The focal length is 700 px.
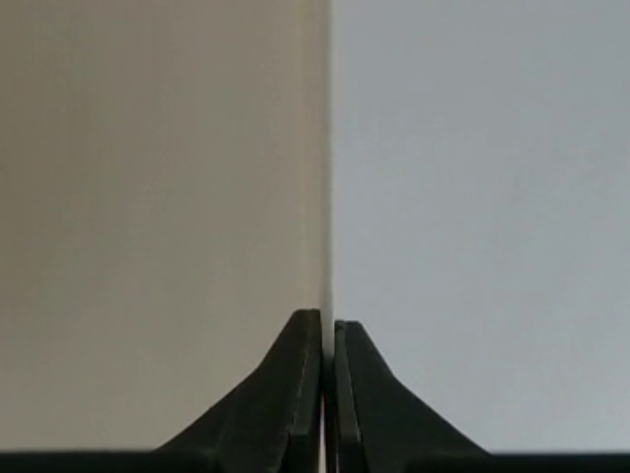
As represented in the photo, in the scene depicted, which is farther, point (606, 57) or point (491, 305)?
point (491, 305)

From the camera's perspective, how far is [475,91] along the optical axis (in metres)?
0.60

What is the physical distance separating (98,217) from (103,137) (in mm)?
24

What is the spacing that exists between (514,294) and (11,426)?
52.9 cm

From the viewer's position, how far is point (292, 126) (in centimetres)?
21.0

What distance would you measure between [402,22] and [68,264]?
443mm

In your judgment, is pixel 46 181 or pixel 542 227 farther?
pixel 542 227

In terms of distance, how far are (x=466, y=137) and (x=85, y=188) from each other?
464 millimetres

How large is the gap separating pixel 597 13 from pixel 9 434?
55.2cm

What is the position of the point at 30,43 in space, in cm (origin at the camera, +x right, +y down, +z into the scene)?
(-7.9, -5.4, 19.5)

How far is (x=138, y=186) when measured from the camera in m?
0.21

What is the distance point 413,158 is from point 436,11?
0.13 metres

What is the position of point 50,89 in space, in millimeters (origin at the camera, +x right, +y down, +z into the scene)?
(-75, -42, 198)

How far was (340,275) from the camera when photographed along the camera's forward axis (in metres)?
0.66

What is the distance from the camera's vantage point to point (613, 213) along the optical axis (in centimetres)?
63.8

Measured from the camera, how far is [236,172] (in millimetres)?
211

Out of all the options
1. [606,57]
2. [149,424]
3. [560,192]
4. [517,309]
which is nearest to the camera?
[149,424]

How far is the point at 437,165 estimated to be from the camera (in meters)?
0.63

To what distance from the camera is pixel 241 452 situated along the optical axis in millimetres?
77

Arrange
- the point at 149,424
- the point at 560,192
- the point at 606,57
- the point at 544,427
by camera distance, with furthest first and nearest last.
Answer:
1. the point at 544,427
2. the point at 560,192
3. the point at 606,57
4. the point at 149,424

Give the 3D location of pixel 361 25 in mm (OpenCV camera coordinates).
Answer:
(40, -177, 582)

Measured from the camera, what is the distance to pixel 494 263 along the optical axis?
2.156ft
